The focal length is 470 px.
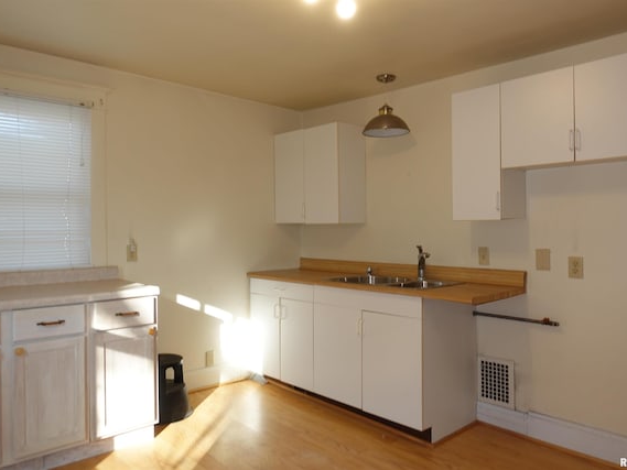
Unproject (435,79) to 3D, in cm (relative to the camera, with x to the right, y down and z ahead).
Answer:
(88, -112, 345)

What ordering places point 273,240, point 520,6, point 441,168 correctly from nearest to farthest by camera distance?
point 520,6
point 441,168
point 273,240

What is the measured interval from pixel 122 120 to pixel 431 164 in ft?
7.34

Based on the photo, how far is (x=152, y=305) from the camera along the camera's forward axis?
2.83m

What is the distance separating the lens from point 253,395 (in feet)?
12.0

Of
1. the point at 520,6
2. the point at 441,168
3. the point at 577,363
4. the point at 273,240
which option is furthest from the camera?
the point at 273,240

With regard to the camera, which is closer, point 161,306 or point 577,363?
point 577,363

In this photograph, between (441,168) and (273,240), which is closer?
(441,168)

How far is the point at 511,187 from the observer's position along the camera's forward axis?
291cm

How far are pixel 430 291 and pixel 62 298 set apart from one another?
79.8 inches

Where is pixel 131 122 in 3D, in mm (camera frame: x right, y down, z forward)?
(-1301, -804, 3358)

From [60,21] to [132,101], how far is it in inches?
35.4

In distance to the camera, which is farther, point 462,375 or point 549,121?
point 462,375

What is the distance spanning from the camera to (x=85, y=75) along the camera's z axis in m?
3.14

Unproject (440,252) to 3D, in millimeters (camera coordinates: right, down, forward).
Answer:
(914, 127, 3439)

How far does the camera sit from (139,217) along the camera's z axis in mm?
3395

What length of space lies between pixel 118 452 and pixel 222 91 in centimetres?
268

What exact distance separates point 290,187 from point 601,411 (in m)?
2.71

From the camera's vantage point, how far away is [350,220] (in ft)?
12.5

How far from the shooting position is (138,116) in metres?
3.39

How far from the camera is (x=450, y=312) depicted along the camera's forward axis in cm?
300

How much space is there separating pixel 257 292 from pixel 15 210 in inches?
73.0

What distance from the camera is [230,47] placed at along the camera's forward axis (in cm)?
285
